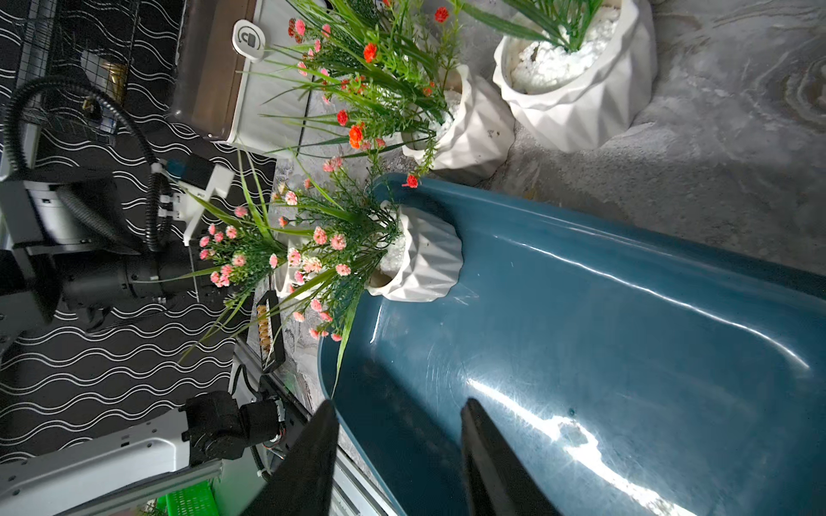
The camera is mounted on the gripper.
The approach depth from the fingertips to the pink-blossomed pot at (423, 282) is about 0.17 metres.
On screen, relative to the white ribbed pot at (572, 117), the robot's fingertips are lower.
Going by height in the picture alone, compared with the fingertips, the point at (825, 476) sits lower.
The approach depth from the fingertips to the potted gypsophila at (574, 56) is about 0.16 metres.
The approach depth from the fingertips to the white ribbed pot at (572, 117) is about 0.15 metres.
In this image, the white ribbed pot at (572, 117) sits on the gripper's right.
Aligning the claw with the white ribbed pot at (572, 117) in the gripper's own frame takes 0.11 metres right and 0.08 metres up.
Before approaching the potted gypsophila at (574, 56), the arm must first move 0.11 metres right and 0.11 metres up.
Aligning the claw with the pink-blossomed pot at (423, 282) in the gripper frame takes 0.02 metres right and 0.06 metres down.
